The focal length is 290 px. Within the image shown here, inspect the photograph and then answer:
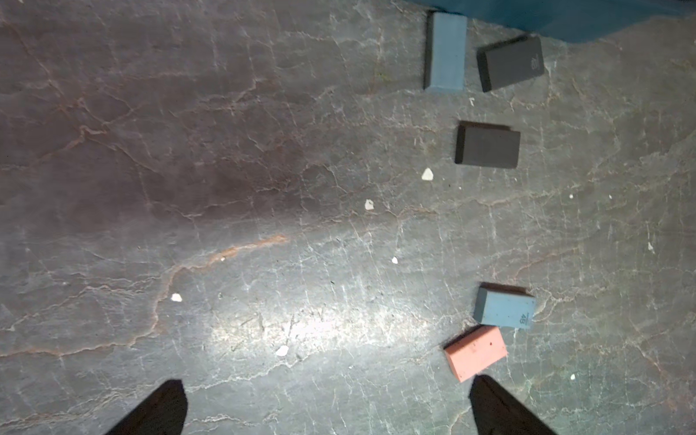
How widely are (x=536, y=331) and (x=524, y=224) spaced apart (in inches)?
3.44

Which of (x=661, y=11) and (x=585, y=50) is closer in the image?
(x=661, y=11)

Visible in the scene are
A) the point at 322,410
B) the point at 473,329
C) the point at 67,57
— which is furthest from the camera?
the point at 473,329

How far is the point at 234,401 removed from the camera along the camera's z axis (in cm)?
19.8

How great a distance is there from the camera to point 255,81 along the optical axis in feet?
0.612

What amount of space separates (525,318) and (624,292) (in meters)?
0.109

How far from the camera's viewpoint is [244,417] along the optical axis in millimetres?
201

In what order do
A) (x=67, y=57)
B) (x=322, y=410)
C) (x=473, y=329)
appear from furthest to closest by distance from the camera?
(x=473, y=329) > (x=322, y=410) > (x=67, y=57)

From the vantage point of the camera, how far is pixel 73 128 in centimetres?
16.4

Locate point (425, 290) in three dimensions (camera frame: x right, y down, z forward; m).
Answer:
(0.058, 0.052, 0.226)

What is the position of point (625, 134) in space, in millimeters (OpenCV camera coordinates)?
(225, -63, 257)

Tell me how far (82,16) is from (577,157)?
35.3cm

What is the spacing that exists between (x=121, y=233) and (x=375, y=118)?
18.1 centimetres

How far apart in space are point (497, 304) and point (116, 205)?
0.273 m

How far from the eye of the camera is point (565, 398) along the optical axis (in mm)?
266

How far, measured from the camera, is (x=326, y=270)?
0.678 ft

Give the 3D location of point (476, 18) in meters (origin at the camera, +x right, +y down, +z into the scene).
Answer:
(0.086, -0.126, 0.208)

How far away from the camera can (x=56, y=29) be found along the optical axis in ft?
0.521

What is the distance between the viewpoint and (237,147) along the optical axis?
187 mm

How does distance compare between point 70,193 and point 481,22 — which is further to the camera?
point 481,22

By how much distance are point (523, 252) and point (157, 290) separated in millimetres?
272

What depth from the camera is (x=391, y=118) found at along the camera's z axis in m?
0.210

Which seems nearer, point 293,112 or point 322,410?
point 293,112
